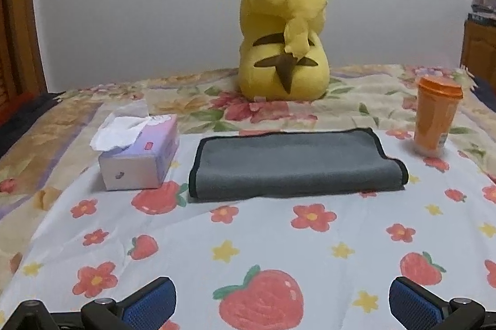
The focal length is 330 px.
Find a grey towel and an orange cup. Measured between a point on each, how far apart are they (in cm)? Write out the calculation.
Grey towel: pixel (298, 162), depth ≈ 48.4 cm
Orange cup: pixel (436, 115), depth ≈ 50.2 cm
Difference across the image ≈ 24.9 cm
Depth difference = 50.2 - 48.4 = 1.8 cm
Distance = sqrt(difference across the image^2 + depth difference^2) = sqrt(24.9^2 + 1.8^2) = 25.0 cm
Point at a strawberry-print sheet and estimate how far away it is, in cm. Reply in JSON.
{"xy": [282, 247], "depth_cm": 35.7}
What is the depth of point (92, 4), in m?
1.343
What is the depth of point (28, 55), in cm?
128.8
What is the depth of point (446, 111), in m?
0.490
